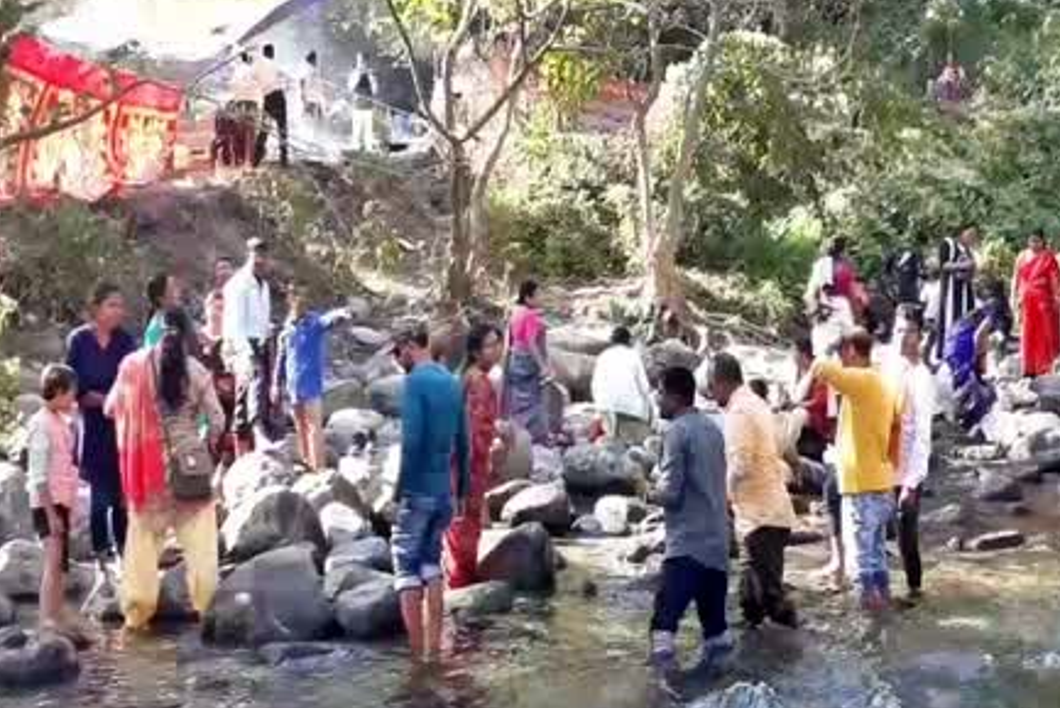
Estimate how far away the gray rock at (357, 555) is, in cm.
1046.9
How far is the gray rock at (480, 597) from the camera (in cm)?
1000.0
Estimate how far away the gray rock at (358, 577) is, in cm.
986.7
